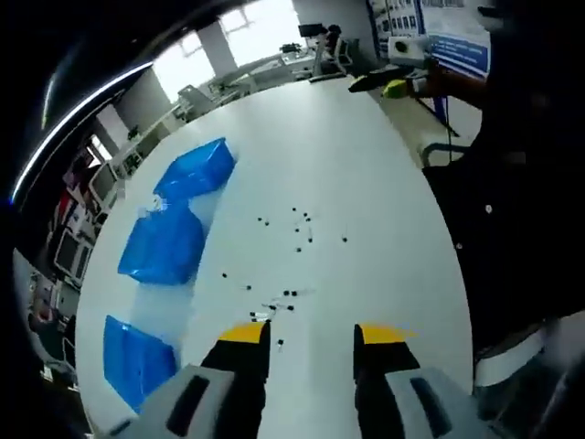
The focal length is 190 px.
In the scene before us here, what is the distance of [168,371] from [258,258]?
0.203 m

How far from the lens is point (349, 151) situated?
0.294 m

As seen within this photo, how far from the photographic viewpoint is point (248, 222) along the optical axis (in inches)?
10.16

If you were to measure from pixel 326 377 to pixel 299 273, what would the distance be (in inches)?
4.38

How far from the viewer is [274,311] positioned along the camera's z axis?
18.6 centimetres

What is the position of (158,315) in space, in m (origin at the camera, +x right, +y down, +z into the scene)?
(-0.224, 0.118, 0.211)

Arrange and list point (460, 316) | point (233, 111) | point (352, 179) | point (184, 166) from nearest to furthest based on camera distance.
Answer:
point (460, 316) → point (352, 179) → point (184, 166) → point (233, 111)

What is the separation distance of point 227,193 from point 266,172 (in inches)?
3.04

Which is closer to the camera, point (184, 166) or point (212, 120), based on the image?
point (184, 166)

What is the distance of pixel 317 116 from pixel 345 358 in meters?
0.468

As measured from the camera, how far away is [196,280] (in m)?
0.228

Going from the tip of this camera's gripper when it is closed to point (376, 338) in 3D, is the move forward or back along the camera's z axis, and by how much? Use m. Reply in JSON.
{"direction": "back", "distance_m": 0.039}

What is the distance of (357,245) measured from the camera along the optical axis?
204 millimetres

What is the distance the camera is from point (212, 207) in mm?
299

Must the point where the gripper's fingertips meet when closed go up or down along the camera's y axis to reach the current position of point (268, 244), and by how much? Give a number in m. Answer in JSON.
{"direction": "up", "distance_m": 0.042}

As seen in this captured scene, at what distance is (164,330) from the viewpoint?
196mm

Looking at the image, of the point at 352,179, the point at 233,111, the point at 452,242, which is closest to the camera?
the point at 452,242

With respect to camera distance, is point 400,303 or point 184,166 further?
point 184,166

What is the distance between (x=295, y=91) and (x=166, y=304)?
76.7 cm

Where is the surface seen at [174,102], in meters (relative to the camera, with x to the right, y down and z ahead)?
(-3.154, -3.218, 2.913)

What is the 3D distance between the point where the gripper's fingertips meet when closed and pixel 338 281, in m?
0.073

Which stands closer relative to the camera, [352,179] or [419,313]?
[419,313]

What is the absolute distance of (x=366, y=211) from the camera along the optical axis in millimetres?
223

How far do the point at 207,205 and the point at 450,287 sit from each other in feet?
1.219

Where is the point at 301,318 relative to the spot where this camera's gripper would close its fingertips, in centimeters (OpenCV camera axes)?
(-0.2, 2.8, 5.2)

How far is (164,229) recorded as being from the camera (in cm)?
27.9

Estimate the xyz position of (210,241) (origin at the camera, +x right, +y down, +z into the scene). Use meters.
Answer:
(-0.140, 0.006, 0.258)
